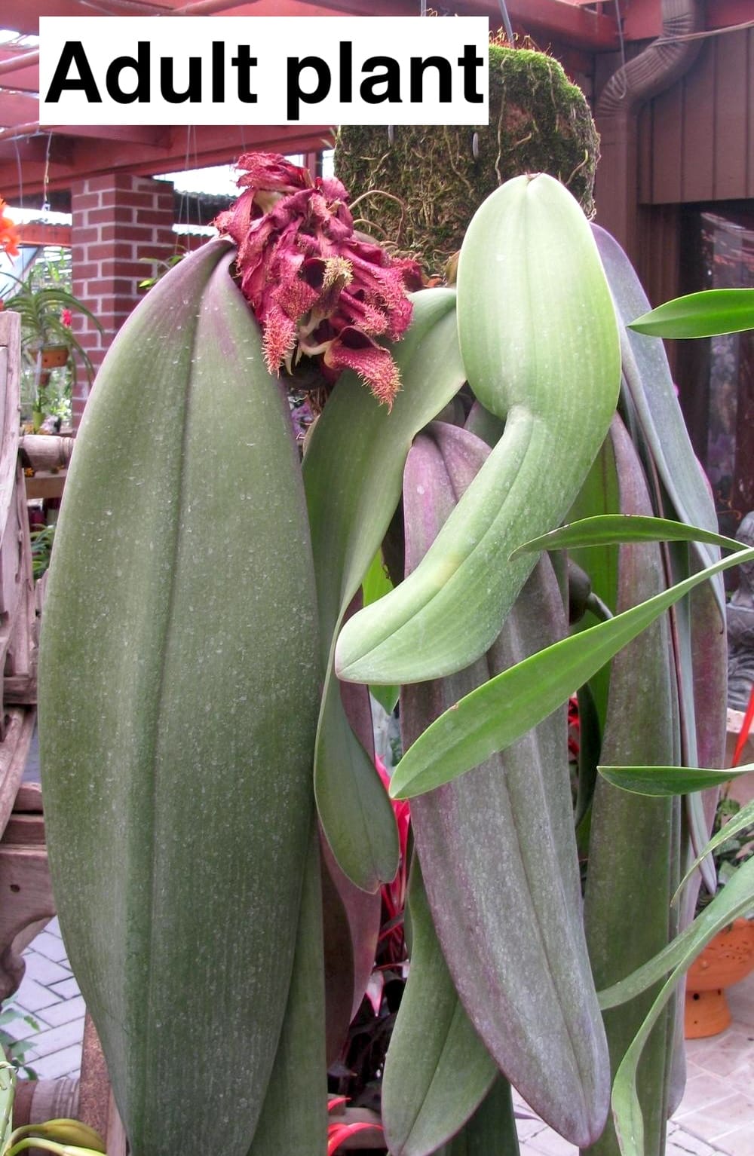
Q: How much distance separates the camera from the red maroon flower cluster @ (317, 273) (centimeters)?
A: Approx. 136.7 cm
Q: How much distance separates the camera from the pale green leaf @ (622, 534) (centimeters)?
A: Approx. 126.2 cm
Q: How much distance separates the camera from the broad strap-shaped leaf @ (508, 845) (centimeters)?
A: Approx. 126.6 cm
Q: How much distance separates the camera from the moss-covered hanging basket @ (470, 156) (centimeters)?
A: Approx. 162.5 cm
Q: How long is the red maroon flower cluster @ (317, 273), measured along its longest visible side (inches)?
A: Approx. 8.8 in
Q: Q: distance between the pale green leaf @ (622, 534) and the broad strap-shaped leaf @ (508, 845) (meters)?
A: Approx. 0.238 m
